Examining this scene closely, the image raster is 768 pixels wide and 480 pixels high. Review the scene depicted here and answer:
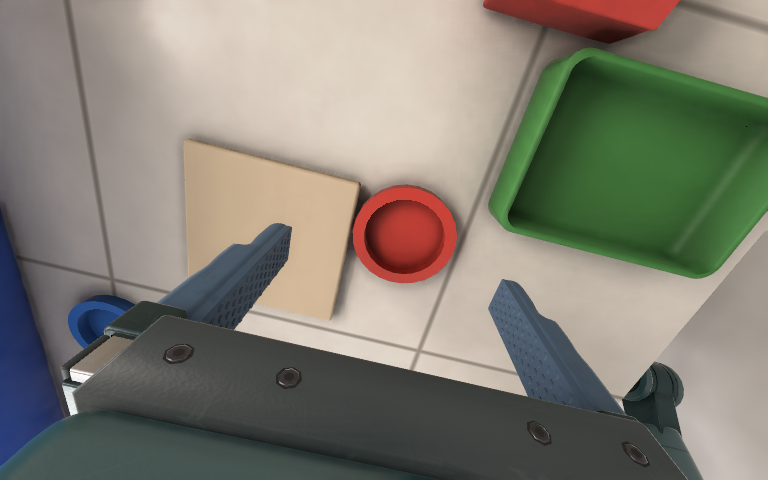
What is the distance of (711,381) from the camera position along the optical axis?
2.366 ft

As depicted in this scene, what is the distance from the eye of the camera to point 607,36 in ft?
0.454

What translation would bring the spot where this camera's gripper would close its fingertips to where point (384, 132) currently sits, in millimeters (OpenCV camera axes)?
(-5, -79, 20)

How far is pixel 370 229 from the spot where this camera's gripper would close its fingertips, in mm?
53

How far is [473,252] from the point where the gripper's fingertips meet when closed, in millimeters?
75

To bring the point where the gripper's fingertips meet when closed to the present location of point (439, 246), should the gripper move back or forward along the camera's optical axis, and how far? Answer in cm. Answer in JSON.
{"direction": "forward", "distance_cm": 4.8}

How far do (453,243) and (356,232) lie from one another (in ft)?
0.209

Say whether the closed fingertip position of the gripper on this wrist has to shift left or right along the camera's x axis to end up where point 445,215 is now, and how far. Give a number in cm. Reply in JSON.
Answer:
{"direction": "right", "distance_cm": 3.3}

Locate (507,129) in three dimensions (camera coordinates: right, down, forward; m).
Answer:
(0.072, -0.064, 0.168)

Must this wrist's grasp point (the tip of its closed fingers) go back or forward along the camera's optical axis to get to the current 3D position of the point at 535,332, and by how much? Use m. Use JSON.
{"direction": "back", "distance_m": 0.038}

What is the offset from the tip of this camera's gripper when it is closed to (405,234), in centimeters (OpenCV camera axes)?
(0.9, -1.9, 4.6)

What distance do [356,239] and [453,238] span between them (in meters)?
0.063

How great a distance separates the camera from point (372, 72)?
16.0cm

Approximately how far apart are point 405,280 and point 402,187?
0.065 m

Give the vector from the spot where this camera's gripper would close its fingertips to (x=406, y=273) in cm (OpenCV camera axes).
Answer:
(1.0, 0.8, 4.8)

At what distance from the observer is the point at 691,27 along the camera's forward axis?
0.474 ft

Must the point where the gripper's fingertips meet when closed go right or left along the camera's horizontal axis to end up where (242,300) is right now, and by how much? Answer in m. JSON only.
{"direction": "left", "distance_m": 0.055}

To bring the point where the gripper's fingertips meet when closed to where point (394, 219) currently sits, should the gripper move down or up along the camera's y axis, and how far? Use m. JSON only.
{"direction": "up", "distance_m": 0.029}

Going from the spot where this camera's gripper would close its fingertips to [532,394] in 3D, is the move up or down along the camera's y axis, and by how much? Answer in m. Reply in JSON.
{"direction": "down", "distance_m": 0.041}

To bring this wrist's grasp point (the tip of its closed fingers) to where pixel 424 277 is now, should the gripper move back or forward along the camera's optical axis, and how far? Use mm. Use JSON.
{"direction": "forward", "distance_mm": 48}
